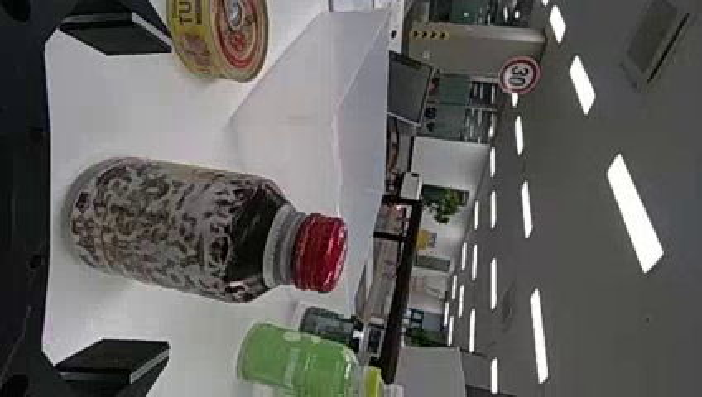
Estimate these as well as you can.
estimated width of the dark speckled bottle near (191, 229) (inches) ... 2.4
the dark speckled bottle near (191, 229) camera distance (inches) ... 6.3
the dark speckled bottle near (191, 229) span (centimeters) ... 13.7
